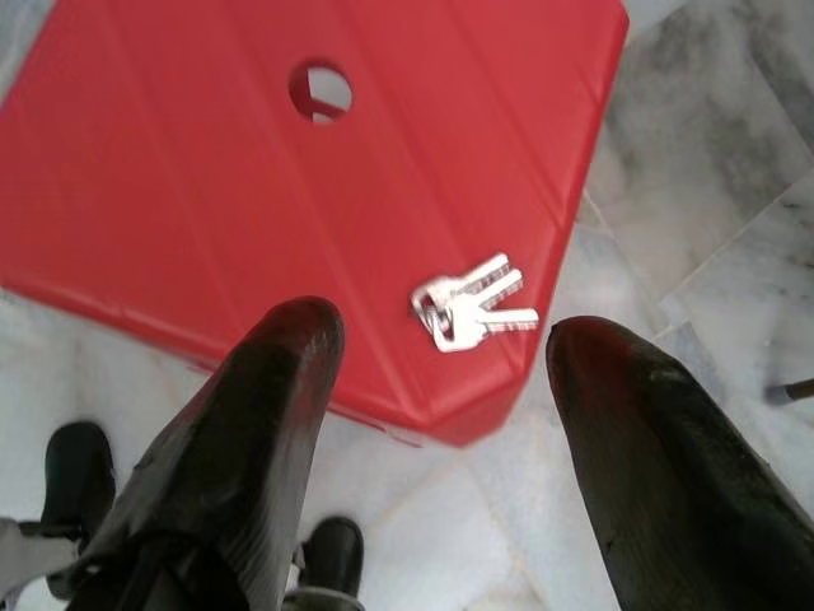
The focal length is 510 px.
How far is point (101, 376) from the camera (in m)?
0.616
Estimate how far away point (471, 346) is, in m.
0.220
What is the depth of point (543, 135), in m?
0.249
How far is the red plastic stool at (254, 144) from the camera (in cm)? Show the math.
Actual span ≈ 26.5 cm
Edge pixels: (17, 78), (569, 233)
Span in the image = √((569 - 17)² + (233 - 78)²) = 573 px
Distance from the camera = focal length · actual span / span in the image = 510 · 26.5 / 573 = 23.6 cm
